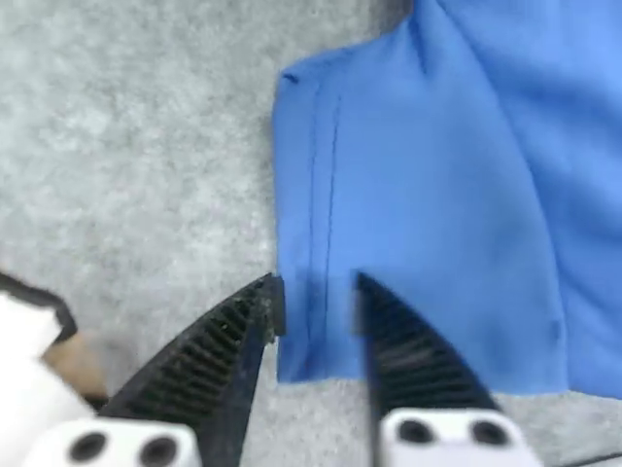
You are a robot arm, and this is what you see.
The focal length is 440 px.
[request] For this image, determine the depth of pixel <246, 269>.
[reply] 5.9 in
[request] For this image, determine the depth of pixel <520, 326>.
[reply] 5.6 in
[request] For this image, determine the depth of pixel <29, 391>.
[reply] 5.6 in
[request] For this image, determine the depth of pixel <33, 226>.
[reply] 5.6 in
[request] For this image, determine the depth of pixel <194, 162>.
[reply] 5.3 in
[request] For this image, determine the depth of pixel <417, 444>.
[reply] 2.9 in
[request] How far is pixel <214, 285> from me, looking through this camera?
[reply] 6.0 in
